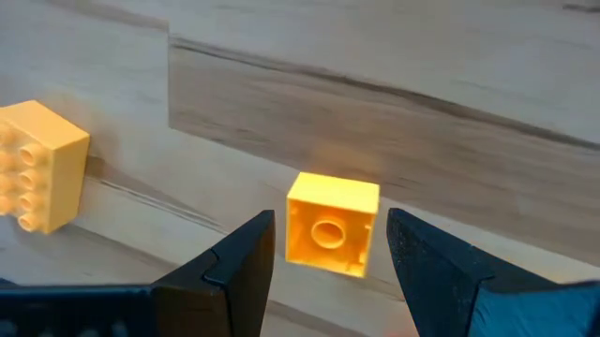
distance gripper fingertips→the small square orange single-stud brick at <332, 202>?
Roughly 0.3 inches
